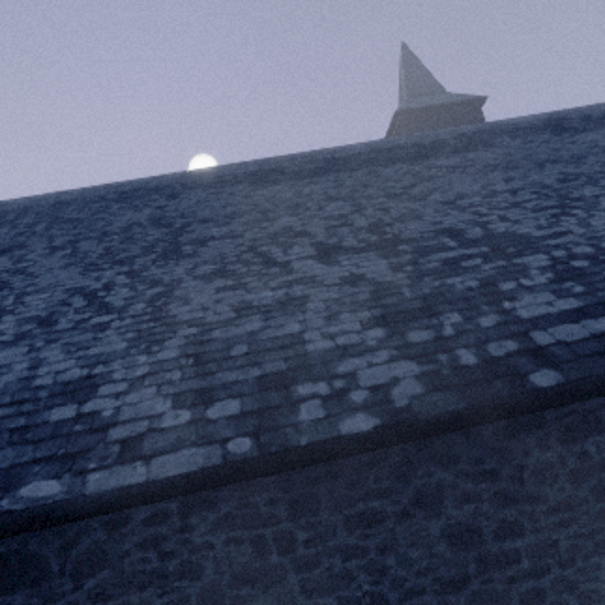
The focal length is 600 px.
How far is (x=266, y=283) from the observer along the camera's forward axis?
28.4 feet

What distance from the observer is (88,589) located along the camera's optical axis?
574cm

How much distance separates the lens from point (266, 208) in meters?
11.4

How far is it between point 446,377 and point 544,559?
1929 millimetres

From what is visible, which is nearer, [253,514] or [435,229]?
[253,514]

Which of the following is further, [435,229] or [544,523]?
[435,229]

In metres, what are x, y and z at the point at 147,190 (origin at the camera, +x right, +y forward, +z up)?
(-3.37, 13.13, 2.50)

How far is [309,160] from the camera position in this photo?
1348cm

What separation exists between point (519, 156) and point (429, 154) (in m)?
1.97

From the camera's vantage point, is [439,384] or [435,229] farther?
[435,229]

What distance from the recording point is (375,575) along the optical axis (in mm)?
5826

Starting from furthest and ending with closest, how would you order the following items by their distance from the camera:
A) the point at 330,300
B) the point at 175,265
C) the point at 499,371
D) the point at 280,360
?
the point at 175,265
the point at 330,300
the point at 280,360
the point at 499,371

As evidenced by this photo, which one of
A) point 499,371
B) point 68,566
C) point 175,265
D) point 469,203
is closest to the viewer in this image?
point 68,566

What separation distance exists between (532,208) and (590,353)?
416 centimetres

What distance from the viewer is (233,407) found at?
6.52 m

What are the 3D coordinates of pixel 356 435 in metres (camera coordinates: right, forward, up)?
(0.54, 5.88, -1.26)

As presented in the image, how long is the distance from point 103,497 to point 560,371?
4666mm

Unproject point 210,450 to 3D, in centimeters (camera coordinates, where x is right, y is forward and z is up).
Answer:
(-88, 601, -141)

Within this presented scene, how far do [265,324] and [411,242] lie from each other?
2.95 meters

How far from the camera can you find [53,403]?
6.98 metres

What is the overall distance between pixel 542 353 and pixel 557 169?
20.9 feet

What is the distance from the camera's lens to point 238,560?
582 centimetres

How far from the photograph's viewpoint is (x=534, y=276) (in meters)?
7.91
